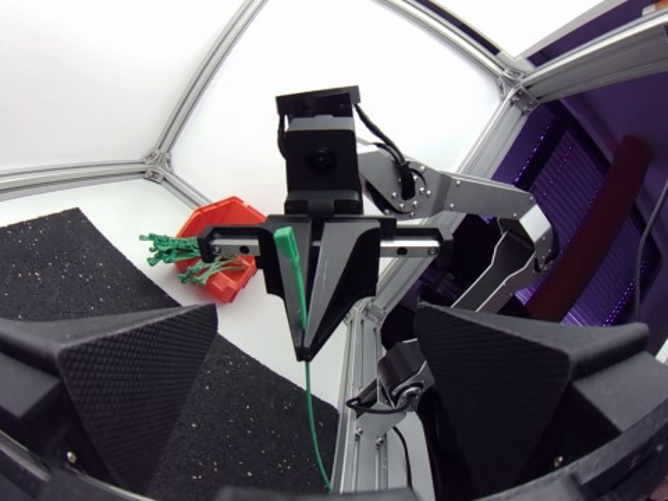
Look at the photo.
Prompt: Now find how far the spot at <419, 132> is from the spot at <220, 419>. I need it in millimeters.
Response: My estimate is 723 millimeters.

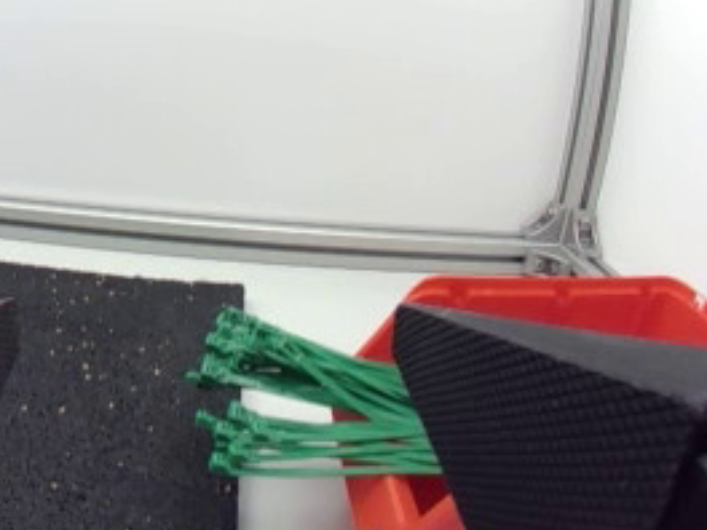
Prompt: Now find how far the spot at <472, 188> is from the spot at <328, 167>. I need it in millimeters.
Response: My estimate is 169 millimeters.

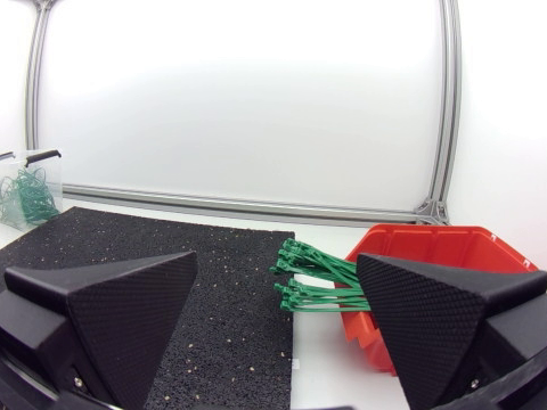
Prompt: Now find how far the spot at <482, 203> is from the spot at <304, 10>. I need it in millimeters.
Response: My estimate is 592 millimeters.

